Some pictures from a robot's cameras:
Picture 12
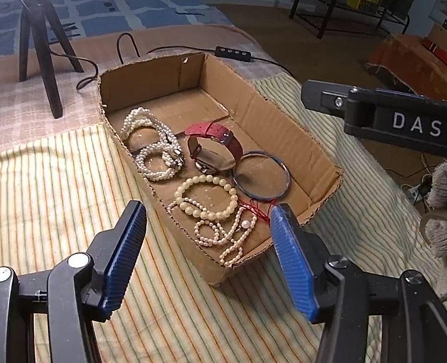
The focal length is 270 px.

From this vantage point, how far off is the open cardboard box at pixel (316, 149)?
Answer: Its depth is about 29.0 centimeters.
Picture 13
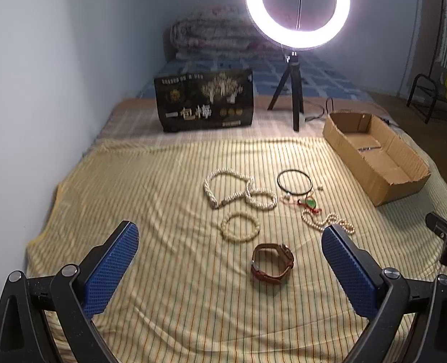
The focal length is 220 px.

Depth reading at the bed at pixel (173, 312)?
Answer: Its depth is about 25.1 centimeters.
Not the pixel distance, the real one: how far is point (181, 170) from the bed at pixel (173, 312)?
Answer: Straight line: 27.5 centimeters.
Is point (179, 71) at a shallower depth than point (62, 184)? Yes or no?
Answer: No.
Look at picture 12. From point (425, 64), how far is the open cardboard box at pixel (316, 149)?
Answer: That's roughly 144.0 centimeters.
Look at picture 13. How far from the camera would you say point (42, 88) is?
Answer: The depth is 30.8 centimeters.
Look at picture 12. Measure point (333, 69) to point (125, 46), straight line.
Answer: ~128.0 centimeters
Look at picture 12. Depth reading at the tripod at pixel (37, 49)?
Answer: Its depth is about 26.1 centimeters.
